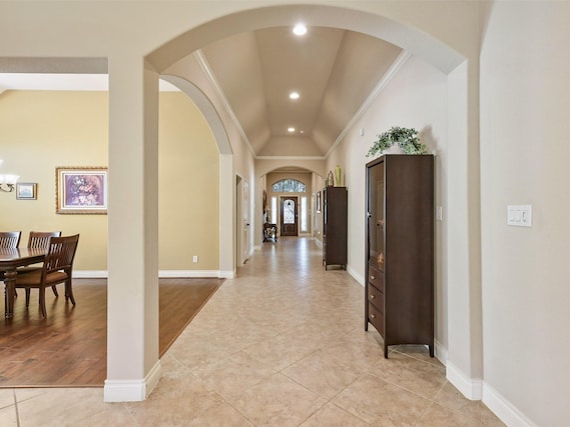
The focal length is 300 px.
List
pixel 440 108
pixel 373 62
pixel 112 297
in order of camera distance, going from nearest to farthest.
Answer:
pixel 112 297
pixel 440 108
pixel 373 62

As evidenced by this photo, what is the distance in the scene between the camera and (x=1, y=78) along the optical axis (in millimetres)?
5036

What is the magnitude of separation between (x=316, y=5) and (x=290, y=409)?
8.42 feet

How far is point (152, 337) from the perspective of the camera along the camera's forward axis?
2.09m

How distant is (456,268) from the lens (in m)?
2.08

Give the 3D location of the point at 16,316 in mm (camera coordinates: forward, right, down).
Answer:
(3538, -3171, 1219)

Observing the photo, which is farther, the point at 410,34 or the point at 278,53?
the point at 278,53

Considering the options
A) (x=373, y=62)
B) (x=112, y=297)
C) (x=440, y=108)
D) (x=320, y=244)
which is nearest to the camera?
(x=112, y=297)

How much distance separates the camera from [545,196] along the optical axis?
1.47m

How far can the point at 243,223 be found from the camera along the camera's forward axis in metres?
7.09

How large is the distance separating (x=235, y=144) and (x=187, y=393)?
4685 mm

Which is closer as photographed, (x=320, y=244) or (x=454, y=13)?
(x=454, y=13)

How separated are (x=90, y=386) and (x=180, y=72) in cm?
273

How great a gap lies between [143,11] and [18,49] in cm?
86

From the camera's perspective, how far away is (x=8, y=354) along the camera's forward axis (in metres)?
2.60

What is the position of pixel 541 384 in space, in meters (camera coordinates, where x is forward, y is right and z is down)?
(1.50, 1.30, 0.87)

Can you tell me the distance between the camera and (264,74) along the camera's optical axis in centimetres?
493

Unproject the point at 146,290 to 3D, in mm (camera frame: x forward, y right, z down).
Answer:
(1998, -926, 517)

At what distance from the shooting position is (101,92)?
5.53 metres

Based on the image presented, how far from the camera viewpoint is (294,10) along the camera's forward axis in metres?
1.97

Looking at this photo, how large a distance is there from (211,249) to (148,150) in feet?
12.4

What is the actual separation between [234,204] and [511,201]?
4.66m

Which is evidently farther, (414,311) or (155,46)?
(414,311)
